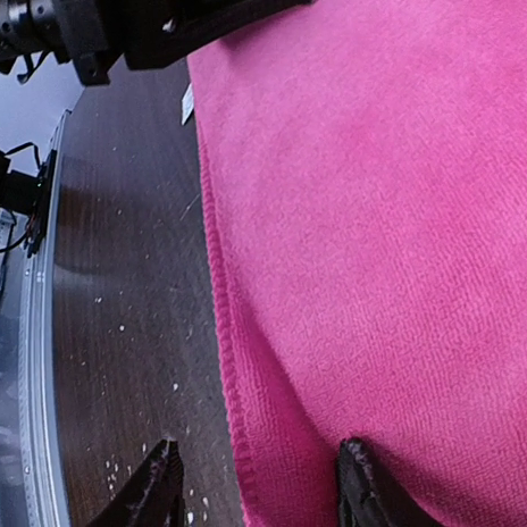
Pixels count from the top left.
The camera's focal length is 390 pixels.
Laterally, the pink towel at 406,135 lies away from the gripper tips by 44 millimetres to the right.
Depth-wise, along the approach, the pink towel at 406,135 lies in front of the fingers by 49 millimetres.
